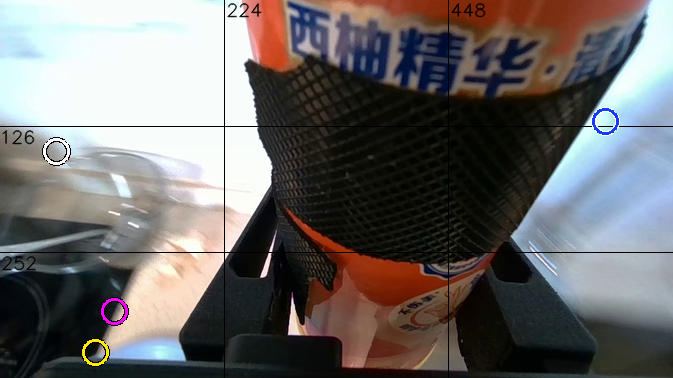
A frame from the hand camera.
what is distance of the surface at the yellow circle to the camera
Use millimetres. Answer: 404
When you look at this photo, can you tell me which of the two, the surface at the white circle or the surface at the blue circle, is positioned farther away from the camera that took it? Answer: surface at the white circle
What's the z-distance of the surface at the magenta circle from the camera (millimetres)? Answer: 432
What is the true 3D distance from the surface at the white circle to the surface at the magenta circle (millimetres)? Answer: 239
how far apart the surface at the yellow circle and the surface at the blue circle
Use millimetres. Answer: 636
